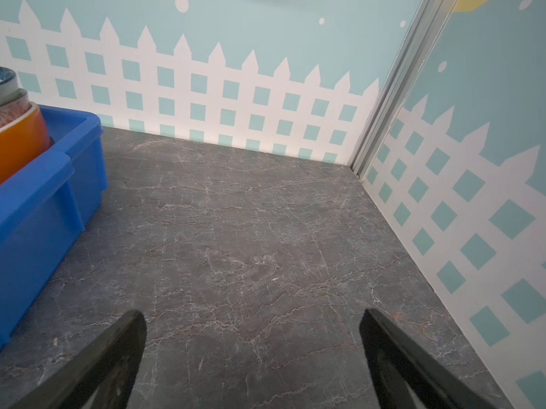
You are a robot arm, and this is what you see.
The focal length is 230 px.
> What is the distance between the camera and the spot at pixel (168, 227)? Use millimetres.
Somewhere near 260 mm.
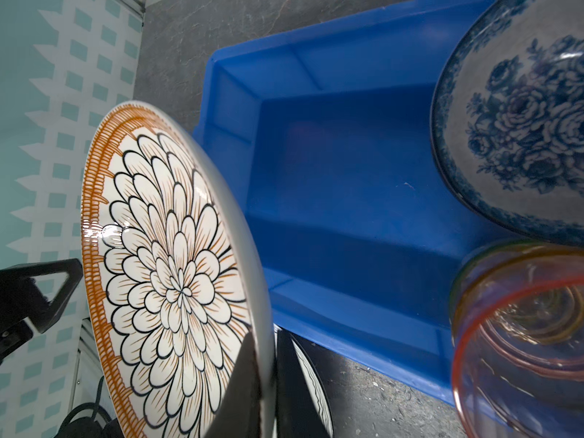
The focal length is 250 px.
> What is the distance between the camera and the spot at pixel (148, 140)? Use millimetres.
Somewhere near 134 mm.
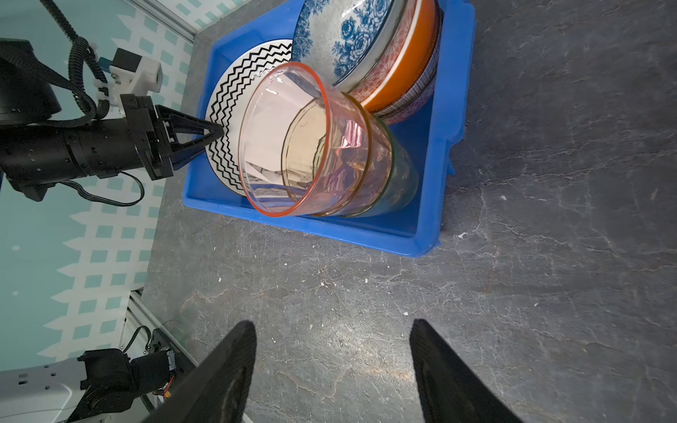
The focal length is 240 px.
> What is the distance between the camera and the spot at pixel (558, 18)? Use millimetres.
Somewhere near 210 mm.
